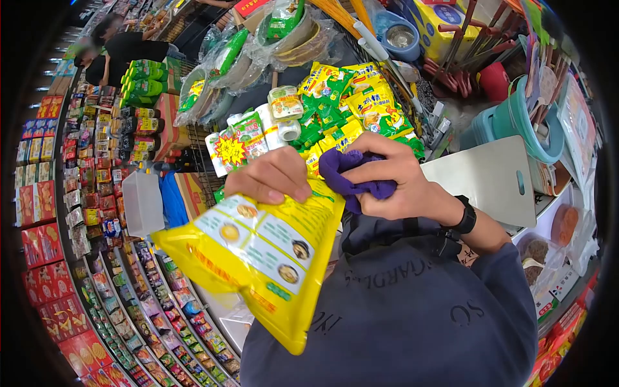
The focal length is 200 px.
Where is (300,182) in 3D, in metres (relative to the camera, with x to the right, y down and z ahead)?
(-0.008, -0.010, 0.195)

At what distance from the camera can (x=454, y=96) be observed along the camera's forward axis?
89.4 centimetres

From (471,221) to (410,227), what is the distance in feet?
0.518

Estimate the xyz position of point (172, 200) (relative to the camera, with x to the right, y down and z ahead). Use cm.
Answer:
(-60.9, 3.3, 73.7)

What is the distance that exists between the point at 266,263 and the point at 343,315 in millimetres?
169

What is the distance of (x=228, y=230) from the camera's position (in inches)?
5.20

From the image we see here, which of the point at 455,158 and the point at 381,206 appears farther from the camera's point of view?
the point at 455,158

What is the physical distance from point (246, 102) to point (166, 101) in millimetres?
424

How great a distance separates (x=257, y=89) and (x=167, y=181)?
1.950 ft

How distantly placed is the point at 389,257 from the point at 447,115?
4.014ft

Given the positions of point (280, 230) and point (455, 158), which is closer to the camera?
point (280, 230)

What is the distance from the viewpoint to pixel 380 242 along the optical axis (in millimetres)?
377

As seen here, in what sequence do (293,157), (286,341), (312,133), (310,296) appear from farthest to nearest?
(312,133)
(293,157)
(310,296)
(286,341)

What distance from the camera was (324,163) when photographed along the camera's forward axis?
0.217 metres

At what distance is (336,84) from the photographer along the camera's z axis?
0.546m

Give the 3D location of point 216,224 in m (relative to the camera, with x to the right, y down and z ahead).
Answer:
(-0.068, 0.023, 0.135)

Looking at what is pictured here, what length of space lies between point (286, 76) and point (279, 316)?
0.861 meters

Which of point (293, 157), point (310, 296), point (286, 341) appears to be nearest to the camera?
point (286, 341)

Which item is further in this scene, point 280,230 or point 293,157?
point 293,157

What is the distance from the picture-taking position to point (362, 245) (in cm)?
40.7

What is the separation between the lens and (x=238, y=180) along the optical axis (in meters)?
0.163

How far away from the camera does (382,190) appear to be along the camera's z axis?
0.679 feet

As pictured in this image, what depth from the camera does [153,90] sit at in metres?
0.651
